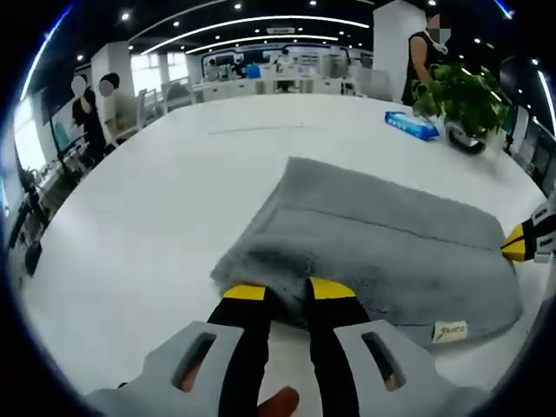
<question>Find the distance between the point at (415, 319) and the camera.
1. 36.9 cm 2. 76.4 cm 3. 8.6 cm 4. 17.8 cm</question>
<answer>3</answer>
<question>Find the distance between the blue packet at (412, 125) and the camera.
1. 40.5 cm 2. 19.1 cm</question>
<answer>1</answer>
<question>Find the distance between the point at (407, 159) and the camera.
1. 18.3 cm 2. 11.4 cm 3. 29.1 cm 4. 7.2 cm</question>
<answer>3</answer>
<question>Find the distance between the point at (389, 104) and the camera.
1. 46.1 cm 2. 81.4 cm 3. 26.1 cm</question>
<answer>2</answer>
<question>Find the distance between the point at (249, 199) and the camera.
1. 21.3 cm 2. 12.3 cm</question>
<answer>1</answer>
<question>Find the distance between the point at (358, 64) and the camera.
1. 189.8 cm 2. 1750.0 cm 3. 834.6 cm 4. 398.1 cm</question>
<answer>4</answer>
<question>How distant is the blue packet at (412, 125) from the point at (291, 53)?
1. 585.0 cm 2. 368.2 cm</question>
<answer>1</answer>
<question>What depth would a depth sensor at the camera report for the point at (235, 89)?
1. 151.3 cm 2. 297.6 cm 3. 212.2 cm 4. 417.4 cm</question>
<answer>3</answer>
